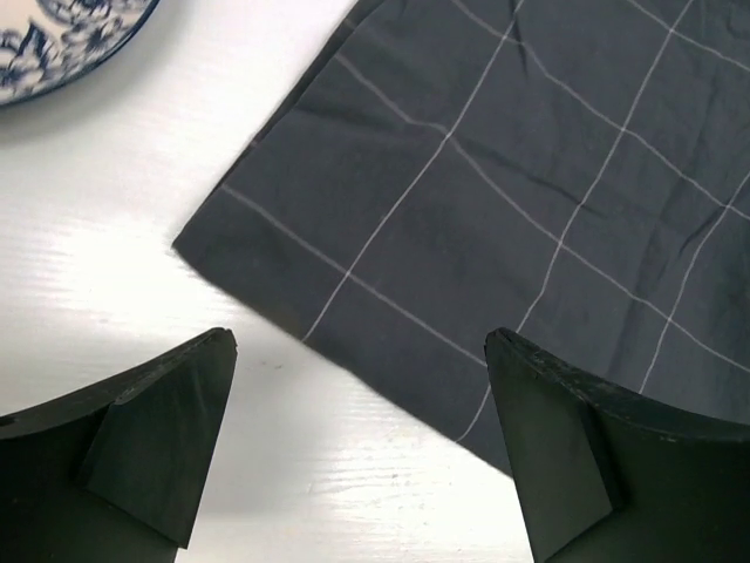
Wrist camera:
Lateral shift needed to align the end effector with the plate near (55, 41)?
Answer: left 13.2 centimeters
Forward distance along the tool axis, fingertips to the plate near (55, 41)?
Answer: approx. 12.3 centimeters
